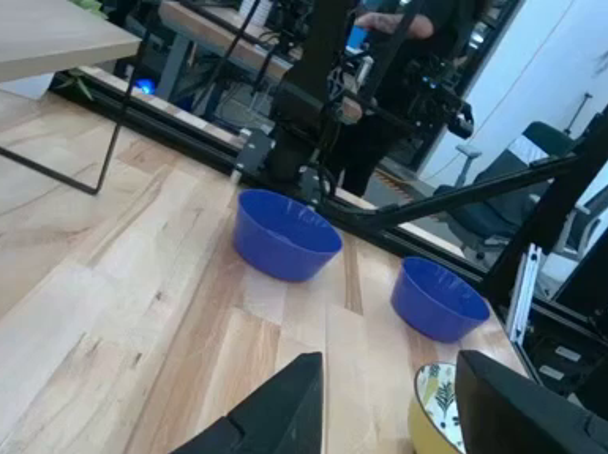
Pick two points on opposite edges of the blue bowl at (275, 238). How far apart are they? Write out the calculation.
True size ~ 10.1 cm
Opposite edges: (237, 214), (328, 260)
Size in pixels = sqrt((328 - 237)**2 + (260 - 214)**2) = 102 px
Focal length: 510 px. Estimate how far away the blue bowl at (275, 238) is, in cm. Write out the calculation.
Depth = focal length * true size / size in pixels = 510 * 10.1 / 102 = 50.5 cm
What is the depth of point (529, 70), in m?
3.844
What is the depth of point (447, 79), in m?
2.007
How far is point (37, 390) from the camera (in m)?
0.281
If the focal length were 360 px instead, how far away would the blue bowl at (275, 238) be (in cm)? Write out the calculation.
Depth = focal length * true size / size in pixels = 360 * 10.1 / 102 = 35.6 cm
